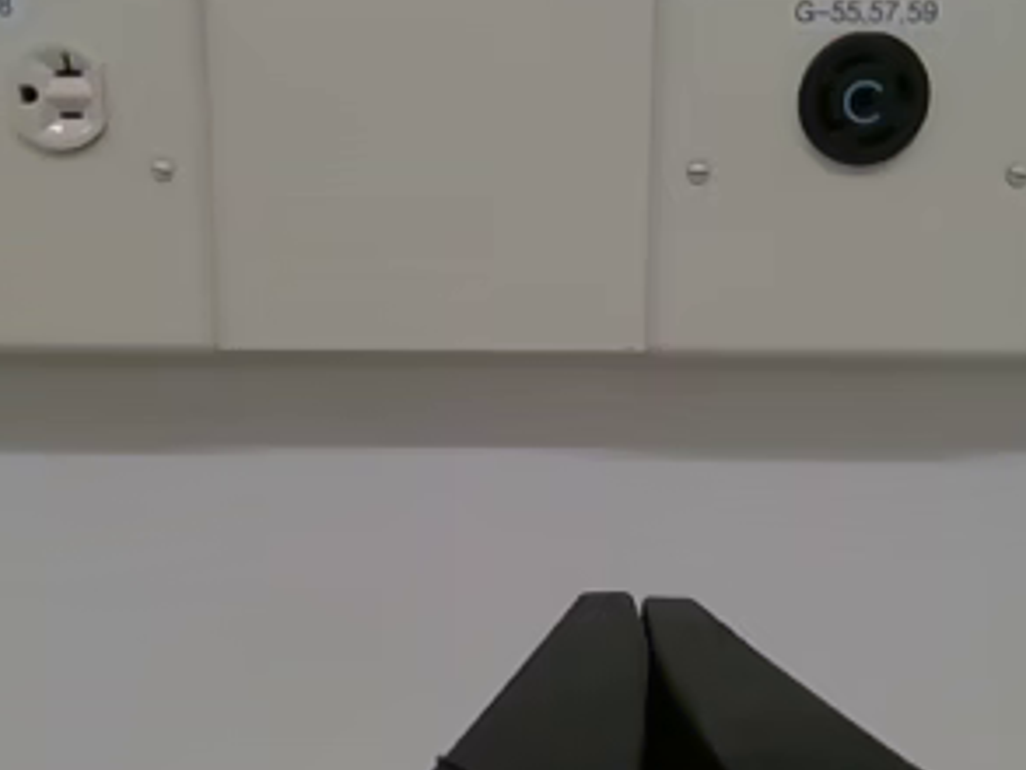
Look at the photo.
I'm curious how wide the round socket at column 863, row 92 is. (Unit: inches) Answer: 1.6 inches
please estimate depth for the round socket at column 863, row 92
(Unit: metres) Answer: 0.429 metres
